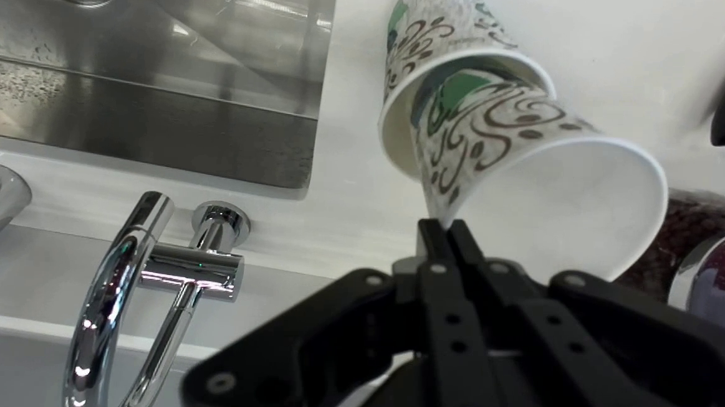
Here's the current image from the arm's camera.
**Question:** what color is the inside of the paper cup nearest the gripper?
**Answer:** white

**Question:** Find which of the surface at (343, 302) and the surface at (666, 249) lies farther from the camera. Use a full sentence.
**Answer:** Between the surface at (666, 249) and the surface at (343, 302), the one that lies farther from the camera is the surface at (666, 249).

**Question:** Which is the more faraway one, the surface at (166, 201) or the surface at (490, 101)? Use a full sentence.
**Answer:** Comparing the surface at (490, 101) and the surface at (166, 201), the more distant object is the surface at (166, 201).

**Question:** If you measured from the camera, would the surface at (697, 221) or the surface at (317, 161) be closer? Use a full sentence.
**Answer:** Between the surface at (697, 221) and the surface at (317, 161), the one that comes first in depth is the surface at (697, 221).

**Question:** Which is nearest the camera out of the small chrome faucet seen at (194, 269) and the surface at (259, 107)? Use a full sentence.
**Answer:** Between the small chrome faucet seen at (194, 269) and the surface at (259, 107), the one that comes first in depth is the small chrome faucet seen at (194, 269).

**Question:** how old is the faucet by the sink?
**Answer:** can't tell from a photo

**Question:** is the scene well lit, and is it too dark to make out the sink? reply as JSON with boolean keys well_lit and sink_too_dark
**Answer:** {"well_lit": true, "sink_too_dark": false}

